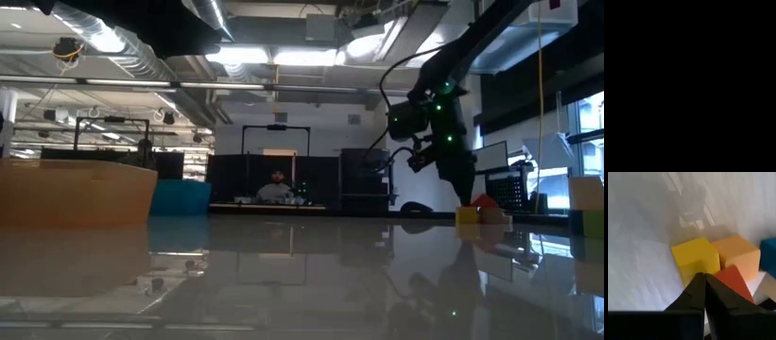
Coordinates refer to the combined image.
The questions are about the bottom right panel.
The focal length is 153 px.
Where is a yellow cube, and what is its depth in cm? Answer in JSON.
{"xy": [695, 260], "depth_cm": 11.2}
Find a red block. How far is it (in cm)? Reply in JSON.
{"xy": [736, 282], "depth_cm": 11.5}
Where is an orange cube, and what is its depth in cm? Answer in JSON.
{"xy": [738, 258], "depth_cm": 12.1}
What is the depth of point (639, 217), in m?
0.118
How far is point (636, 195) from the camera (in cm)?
11.0
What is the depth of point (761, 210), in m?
0.147
